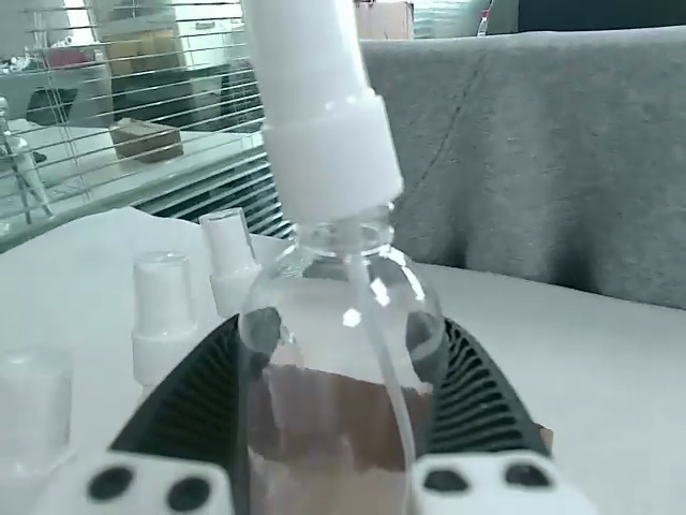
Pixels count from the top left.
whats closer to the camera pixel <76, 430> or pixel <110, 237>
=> Pixel <76, 430> is closest.
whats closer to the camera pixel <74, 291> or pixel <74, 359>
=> That would be pixel <74, 359>.
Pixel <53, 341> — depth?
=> The depth is 0.378 meters.
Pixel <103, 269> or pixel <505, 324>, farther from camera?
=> Probably pixel <103, 269>.
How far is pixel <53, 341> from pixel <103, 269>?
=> roughly 0.125 meters
